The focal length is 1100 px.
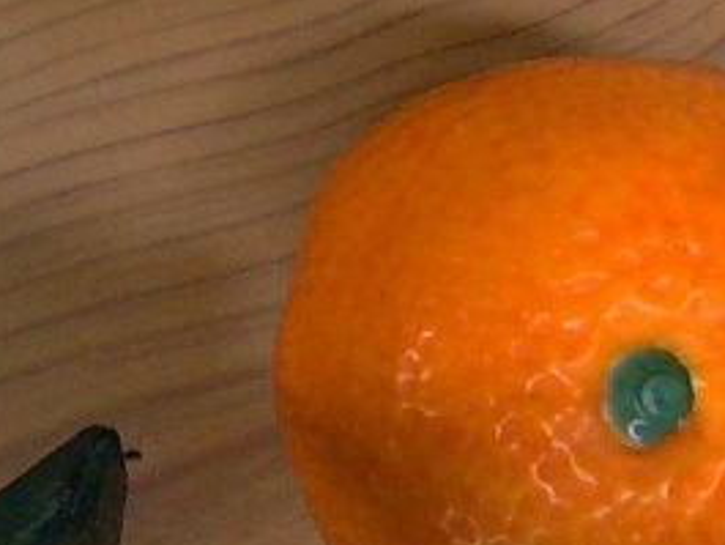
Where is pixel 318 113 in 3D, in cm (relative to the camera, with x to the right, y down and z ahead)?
(-0.6, -2.4, 16.7)

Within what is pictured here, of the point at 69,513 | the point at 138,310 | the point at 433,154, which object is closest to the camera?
the point at 69,513

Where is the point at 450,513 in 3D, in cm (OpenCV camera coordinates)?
(0.8, 2.3, 10.2)

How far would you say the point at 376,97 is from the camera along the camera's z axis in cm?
16.7

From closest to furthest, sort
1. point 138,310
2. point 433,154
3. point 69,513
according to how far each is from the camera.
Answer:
1. point 69,513
2. point 433,154
3. point 138,310

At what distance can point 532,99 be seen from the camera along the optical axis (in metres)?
0.111

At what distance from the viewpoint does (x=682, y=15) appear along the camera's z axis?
170 mm

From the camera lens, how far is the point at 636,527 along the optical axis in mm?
99

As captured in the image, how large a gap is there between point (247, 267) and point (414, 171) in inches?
2.39

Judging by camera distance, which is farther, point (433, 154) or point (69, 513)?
point (433, 154)

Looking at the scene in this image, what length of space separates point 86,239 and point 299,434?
0.062m

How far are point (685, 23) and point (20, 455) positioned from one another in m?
0.122

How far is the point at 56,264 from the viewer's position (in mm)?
165

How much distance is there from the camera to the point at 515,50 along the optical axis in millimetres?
168

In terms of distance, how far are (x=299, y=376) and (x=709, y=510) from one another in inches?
1.76

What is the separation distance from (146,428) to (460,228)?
0.079 meters

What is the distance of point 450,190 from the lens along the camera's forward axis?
0.107 meters

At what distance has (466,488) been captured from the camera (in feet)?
0.331

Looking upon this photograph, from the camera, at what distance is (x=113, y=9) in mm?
165

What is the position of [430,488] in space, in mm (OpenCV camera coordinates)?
(7, 20, 102)
